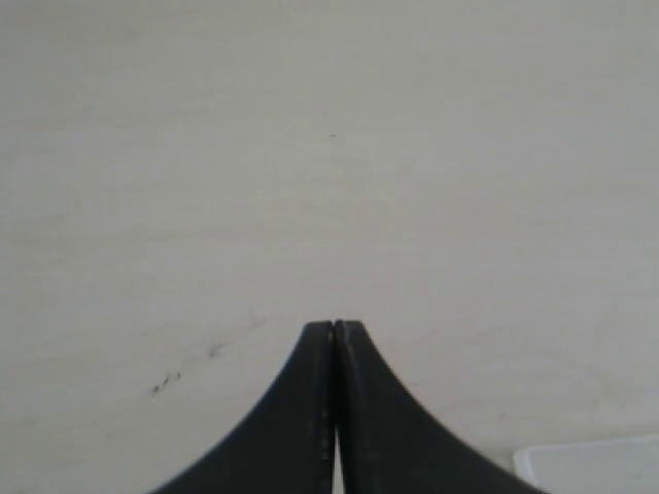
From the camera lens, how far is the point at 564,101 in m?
0.30

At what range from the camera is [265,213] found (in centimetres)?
26.4

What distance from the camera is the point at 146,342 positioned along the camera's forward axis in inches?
9.22

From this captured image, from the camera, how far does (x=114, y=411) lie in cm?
22.1

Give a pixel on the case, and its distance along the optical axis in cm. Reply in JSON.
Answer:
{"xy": [588, 469], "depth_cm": 21.6}

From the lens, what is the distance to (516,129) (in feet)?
0.95

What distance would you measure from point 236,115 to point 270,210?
64mm

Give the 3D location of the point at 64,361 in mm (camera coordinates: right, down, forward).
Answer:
(-118, 62, 230)

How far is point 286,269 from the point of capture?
251 mm

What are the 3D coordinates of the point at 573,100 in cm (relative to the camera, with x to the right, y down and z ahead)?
(14.4, -7.3, 29.9)

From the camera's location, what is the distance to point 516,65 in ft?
1.02

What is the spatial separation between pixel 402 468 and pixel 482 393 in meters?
0.18

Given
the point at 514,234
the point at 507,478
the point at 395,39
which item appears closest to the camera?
the point at 507,478

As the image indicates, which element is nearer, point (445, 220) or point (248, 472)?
point (248, 472)

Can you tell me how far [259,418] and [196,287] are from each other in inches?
6.96

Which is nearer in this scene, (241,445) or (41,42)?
(241,445)

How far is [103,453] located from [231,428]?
0.174 ft

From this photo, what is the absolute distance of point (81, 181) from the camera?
0.27 m
